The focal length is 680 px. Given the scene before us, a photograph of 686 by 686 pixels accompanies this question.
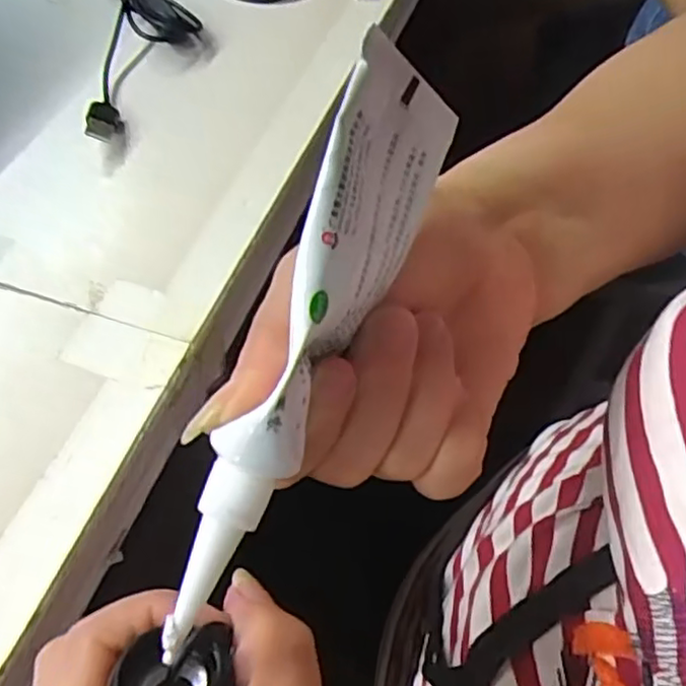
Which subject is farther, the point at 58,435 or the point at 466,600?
the point at 466,600

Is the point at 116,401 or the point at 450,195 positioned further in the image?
the point at 116,401

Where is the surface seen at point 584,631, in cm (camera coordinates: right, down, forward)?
(8.1, 9.7, 22.7)

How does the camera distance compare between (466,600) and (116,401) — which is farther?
(466,600)

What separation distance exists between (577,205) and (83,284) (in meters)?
0.198

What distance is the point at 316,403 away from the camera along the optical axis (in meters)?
0.165

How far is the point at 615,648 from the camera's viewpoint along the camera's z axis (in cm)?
21.9

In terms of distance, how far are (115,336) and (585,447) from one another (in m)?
0.203

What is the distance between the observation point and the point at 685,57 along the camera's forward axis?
285mm

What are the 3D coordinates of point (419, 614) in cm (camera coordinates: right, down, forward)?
(3.9, 14.0, 34.9)

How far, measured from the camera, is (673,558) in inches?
7.24

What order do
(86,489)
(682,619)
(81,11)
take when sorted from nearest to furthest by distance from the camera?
1. (682,619)
2. (86,489)
3. (81,11)

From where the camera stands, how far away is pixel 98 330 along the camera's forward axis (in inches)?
10.79

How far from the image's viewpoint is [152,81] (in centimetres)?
36.2

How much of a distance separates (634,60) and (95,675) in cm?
30.3

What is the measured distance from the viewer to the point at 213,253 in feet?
0.978

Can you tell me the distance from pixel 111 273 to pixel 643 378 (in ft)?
0.696

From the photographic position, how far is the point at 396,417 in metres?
0.174

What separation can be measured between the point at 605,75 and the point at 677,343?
13.9 cm

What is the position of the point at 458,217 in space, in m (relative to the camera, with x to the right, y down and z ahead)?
(0.033, -0.036, 0.195)

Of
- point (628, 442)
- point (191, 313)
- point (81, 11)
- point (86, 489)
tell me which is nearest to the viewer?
point (628, 442)

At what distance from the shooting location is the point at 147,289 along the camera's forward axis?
0.285 m
